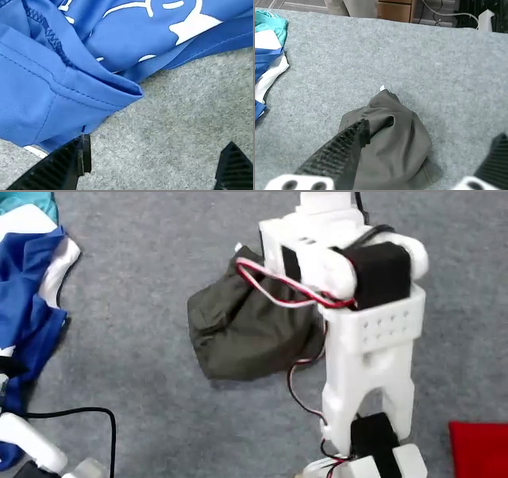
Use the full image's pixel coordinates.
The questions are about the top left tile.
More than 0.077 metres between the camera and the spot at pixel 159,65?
yes

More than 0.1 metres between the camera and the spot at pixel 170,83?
yes

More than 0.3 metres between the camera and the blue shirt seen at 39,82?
no

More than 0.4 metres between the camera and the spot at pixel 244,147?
no

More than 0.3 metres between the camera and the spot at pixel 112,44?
no

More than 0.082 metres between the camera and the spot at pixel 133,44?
yes

